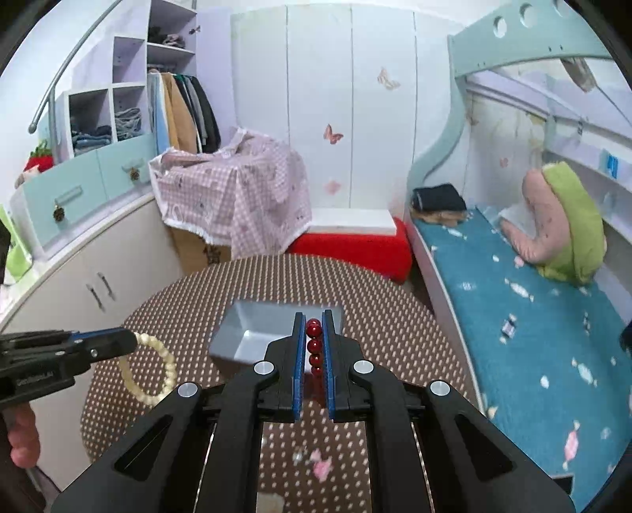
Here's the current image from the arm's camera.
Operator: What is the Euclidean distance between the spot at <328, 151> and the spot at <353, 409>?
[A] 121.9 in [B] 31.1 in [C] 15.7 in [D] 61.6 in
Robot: D
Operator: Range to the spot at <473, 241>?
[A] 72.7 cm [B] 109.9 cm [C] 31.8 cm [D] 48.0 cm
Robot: B
